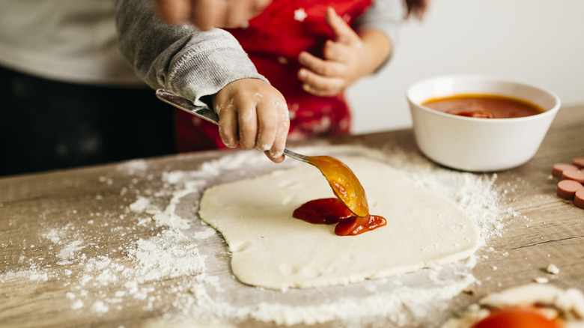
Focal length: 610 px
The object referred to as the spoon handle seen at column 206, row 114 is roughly 5.3 inches long.
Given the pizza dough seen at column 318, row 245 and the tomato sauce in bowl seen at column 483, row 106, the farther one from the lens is the tomato sauce in bowl.
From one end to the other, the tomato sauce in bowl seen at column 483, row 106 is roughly 4.9 inches.
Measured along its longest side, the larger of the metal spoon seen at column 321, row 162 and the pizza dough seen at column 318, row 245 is the pizza dough.
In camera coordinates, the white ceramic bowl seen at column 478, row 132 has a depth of 22.2 inches.
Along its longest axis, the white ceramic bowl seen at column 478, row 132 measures 5.1 inches.
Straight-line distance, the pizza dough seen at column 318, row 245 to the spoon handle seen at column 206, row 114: 5.5 inches.
